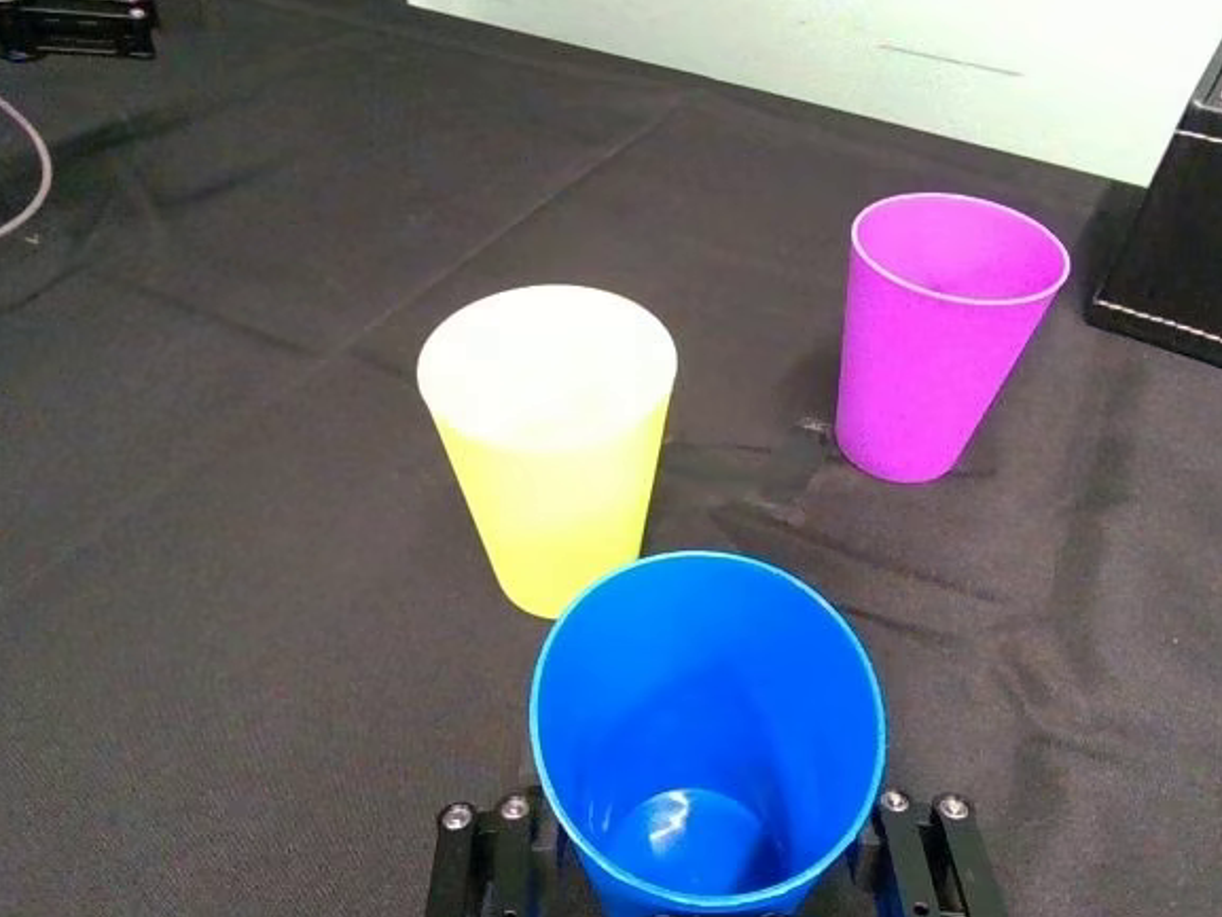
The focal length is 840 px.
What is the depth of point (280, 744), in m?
0.222
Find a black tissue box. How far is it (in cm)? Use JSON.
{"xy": [1208, 282], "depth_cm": 32.3}
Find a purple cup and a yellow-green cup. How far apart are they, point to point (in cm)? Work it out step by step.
Purple cup: at (958, 276), depth ~ 28.3 cm
Yellow-green cup: at (543, 378), depth ~ 23.5 cm
Offset in the image plane ~ 14.1 cm
Depth offset = 28.3 - 23.5 = 4.8 cm
Distance = sqrt(offset in the image plane**2 + depth offset**2) = sqrt(14.1**2 + 4.8**2) = 14.9 cm
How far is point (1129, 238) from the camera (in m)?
0.329
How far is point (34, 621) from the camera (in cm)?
24.7
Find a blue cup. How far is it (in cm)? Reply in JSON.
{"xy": [708, 714], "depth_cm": 18.2}
